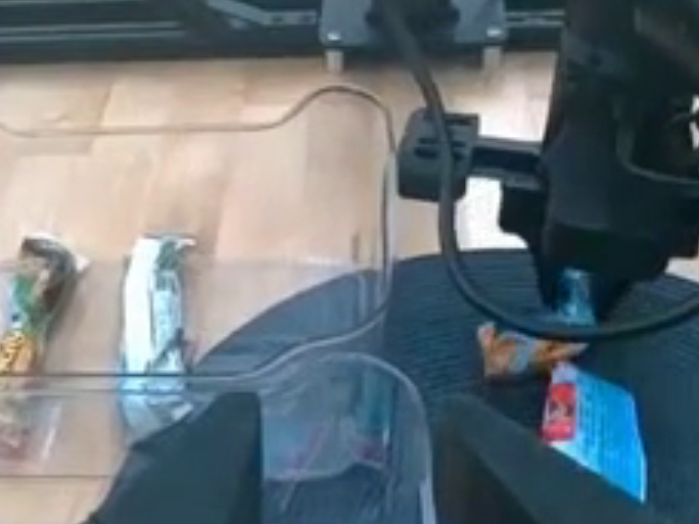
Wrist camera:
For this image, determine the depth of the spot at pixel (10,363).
approx. 0.509 metres
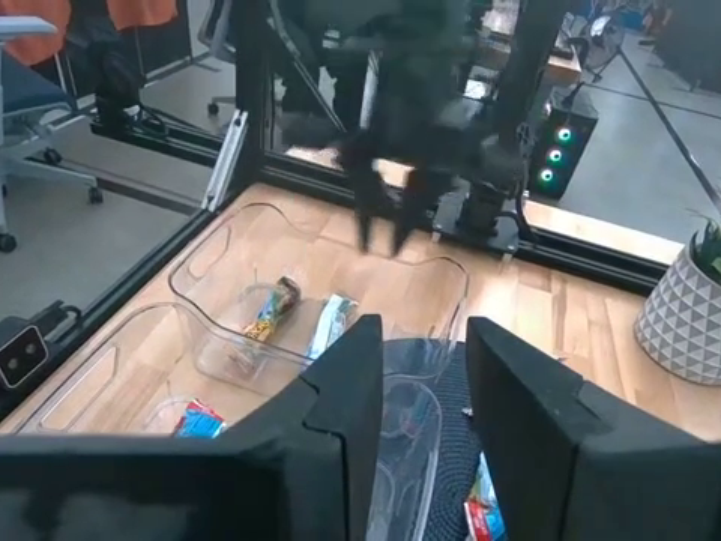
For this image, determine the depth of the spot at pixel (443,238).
approx. 0.745 metres
